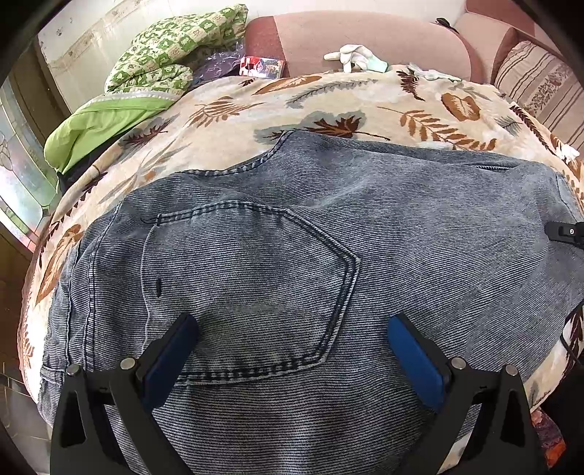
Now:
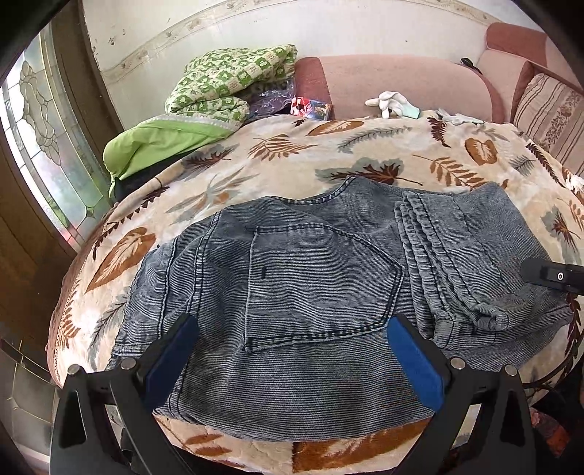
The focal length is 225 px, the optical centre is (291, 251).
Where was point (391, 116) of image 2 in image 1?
[354, 70]
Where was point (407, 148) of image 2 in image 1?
[371, 100]
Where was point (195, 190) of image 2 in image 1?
[127, 173]
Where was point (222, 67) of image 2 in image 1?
[163, 35]
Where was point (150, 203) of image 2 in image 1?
[87, 194]
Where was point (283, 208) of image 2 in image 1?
[191, 186]
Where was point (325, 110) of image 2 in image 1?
[278, 67]
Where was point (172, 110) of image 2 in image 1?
[109, 89]
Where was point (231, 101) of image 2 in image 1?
[173, 69]
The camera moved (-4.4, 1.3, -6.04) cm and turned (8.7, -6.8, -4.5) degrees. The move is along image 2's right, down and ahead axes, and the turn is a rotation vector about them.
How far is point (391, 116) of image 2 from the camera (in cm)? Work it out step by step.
In image 1: (354, 70)
Lens distortion: too large to triangulate
Depth ≈ 51.9 cm
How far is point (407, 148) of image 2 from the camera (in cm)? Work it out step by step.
In image 1: (371, 100)
Lens distortion: too large to triangulate
Depth ≈ 35.9 cm
